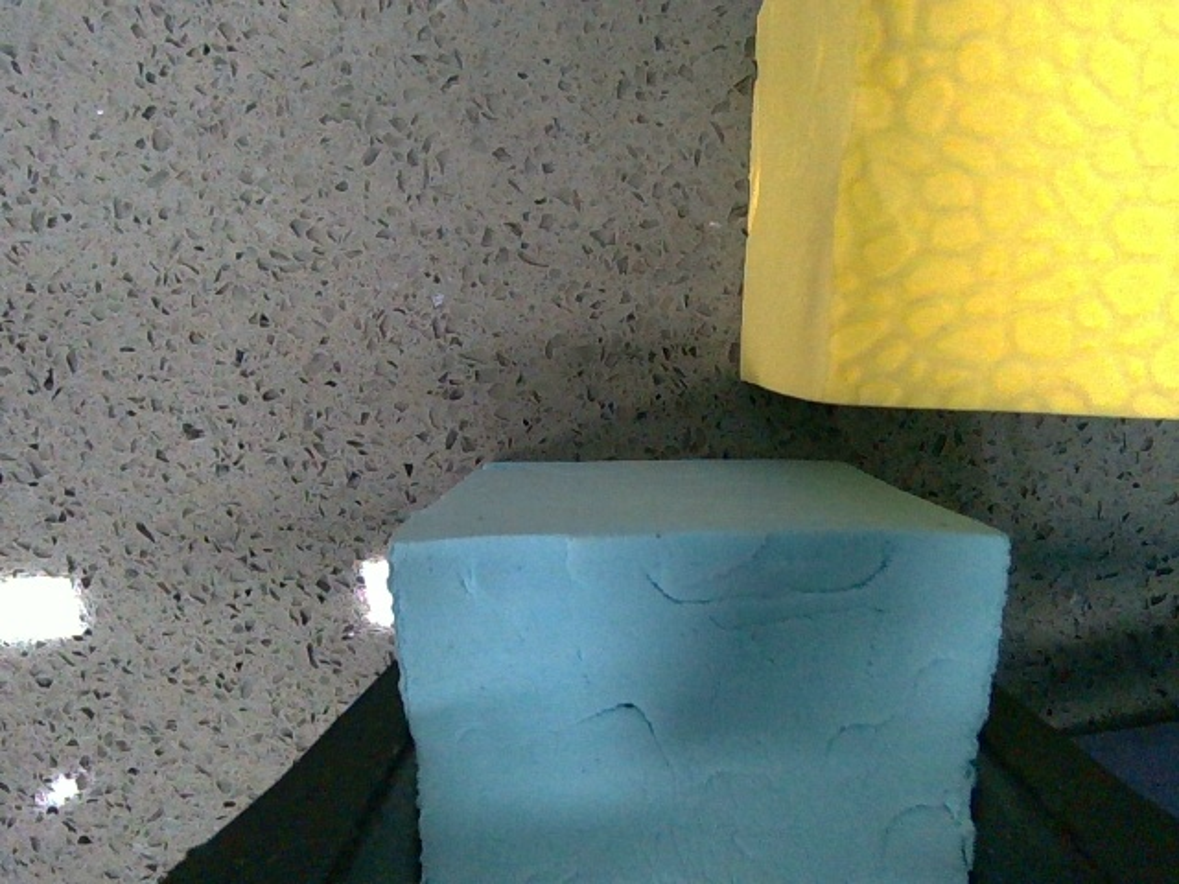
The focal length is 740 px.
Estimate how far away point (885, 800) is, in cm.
7.2
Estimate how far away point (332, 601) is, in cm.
12.9
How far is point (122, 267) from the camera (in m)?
0.124
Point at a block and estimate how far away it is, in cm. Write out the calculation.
Location: (686, 671)
Endpoints: (402, 672), (992, 672)
Apparent size = 992 − 402 = 590 px
True size ≈ 5.7 cm
Distance = focal length × true size ÷ apparent size = 740 × 5.7 ÷ 590 = 7.1 cm
